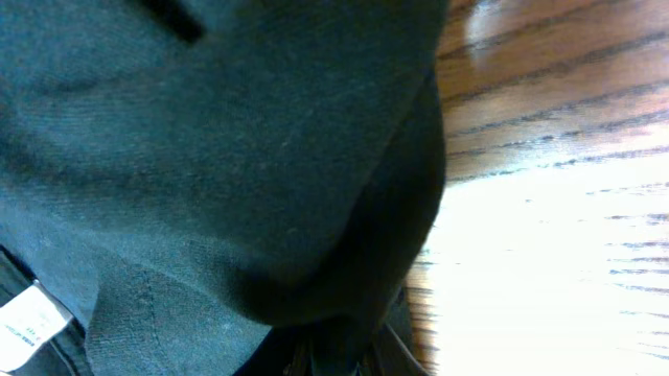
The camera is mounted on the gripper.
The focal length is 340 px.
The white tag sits 16 centimeters from the gripper's fingertips.
